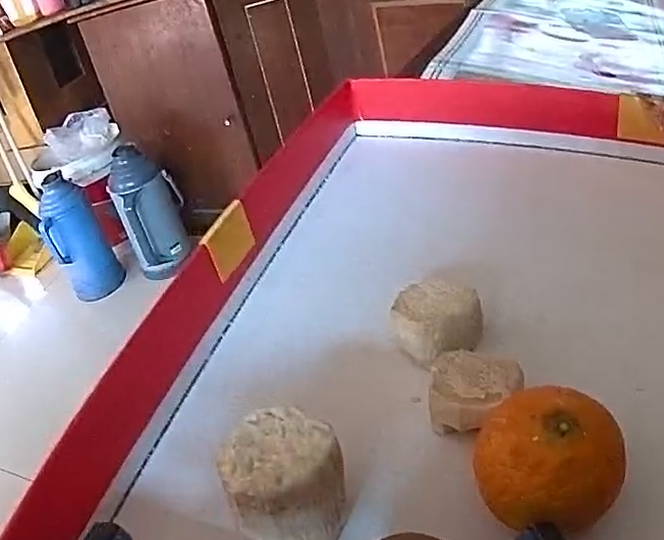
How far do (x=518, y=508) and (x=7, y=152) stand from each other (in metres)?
2.133

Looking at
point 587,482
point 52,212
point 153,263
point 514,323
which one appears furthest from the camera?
point 153,263

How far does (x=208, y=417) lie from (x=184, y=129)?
152.7 centimetres

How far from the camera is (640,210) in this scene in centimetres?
22.1

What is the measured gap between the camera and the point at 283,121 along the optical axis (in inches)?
61.65

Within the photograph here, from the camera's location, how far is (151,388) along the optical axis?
164mm

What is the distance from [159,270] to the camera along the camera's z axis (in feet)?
5.426

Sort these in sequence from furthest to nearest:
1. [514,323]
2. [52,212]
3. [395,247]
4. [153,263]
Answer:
[153,263] > [52,212] > [395,247] > [514,323]

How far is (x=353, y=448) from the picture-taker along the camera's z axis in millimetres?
154

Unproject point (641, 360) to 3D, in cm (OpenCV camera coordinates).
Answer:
(8.8, 2.3, 16.2)

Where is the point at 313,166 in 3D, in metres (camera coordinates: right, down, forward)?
(-0.008, -0.043, 0.256)

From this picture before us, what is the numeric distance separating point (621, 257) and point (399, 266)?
0.254 ft

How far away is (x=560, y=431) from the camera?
0.113m

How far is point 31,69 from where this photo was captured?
69.44 inches

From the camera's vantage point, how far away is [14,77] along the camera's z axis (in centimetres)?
173.0

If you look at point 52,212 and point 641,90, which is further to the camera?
point 52,212

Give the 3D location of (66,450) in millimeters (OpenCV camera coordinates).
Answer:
(-63, 41, 134)

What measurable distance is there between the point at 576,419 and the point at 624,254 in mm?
107

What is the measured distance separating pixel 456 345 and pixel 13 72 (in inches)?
77.50

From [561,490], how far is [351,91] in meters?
0.219

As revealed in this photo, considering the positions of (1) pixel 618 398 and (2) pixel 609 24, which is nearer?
(1) pixel 618 398

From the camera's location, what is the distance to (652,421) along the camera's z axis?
14.4 centimetres

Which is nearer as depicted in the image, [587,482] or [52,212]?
[587,482]
